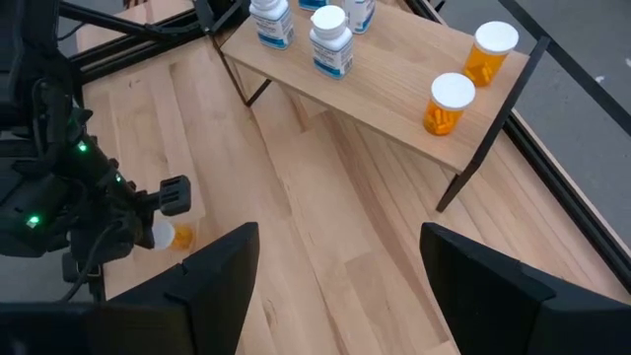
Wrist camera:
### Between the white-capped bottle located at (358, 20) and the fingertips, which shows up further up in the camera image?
the white-capped bottle located at (358, 20)

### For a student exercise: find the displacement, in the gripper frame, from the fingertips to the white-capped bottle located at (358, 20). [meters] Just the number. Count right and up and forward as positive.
0.052, 0.107, 0.399

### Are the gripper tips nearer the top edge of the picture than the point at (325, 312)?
yes

